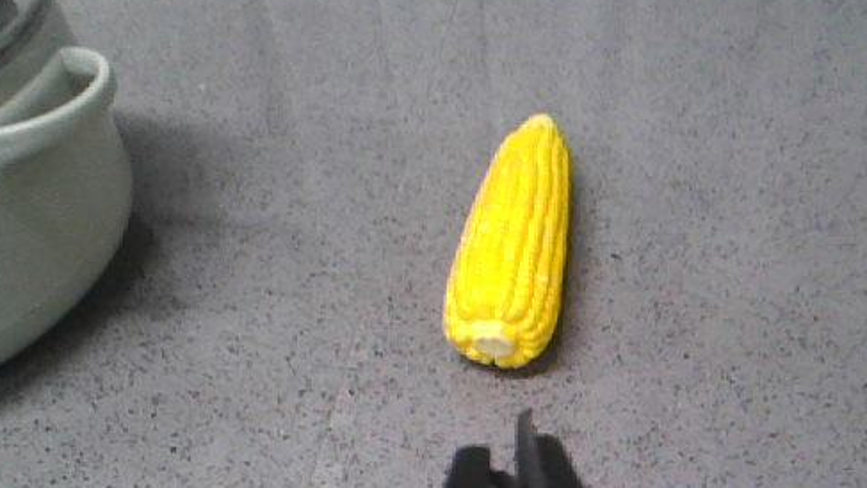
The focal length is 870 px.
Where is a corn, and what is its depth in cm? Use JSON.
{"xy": [506, 276], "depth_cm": 37.8}
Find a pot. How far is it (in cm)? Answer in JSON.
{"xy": [31, 175], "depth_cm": 36.4}
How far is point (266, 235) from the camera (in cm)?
47.4
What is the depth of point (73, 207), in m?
0.391
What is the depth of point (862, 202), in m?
0.478
